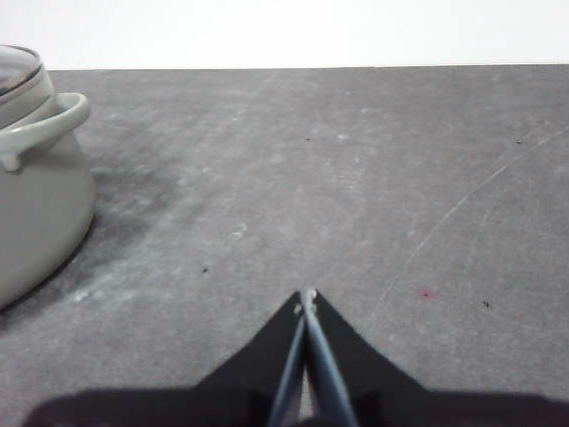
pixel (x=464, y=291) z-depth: 29.0 cm
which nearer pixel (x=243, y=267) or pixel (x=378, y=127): Pixel (x=243, y=267)
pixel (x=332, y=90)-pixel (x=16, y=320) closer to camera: Pixel (x=16, y=320)
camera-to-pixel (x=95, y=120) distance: 62.6 cm
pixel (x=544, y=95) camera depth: 55.6 cm
